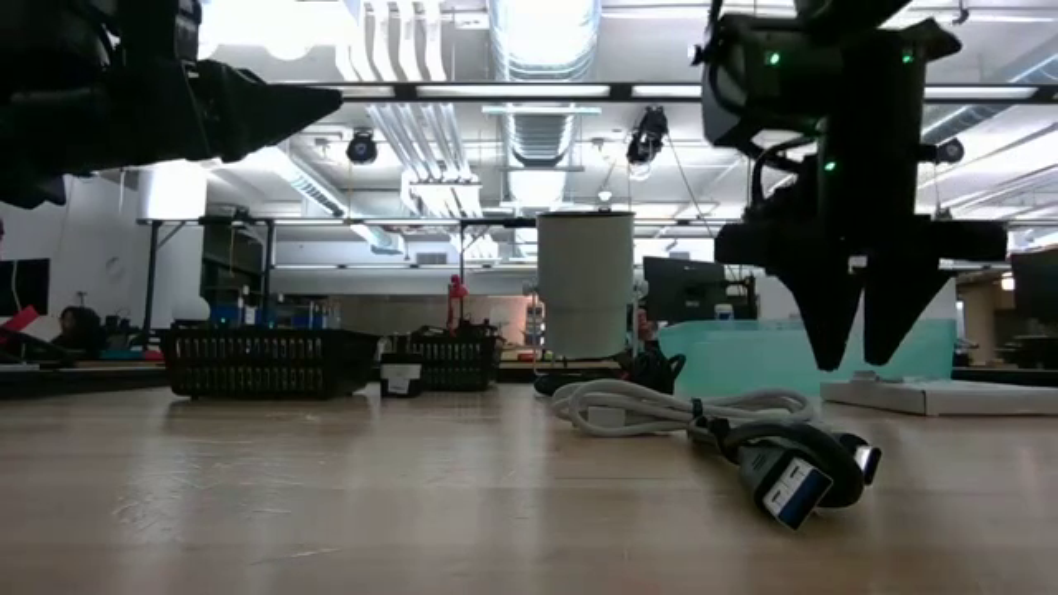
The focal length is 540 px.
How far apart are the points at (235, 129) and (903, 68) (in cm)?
41.0
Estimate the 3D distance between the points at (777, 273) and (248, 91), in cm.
37.0
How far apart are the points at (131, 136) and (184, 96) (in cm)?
9.1
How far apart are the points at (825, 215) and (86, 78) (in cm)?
51.1
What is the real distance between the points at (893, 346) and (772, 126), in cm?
16.5
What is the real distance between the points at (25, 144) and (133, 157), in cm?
5.9
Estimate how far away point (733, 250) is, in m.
0.329
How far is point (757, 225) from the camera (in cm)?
31.1
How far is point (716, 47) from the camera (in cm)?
33.0
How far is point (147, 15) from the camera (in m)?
0.347
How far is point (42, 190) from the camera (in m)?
0.361
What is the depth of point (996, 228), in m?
0.342
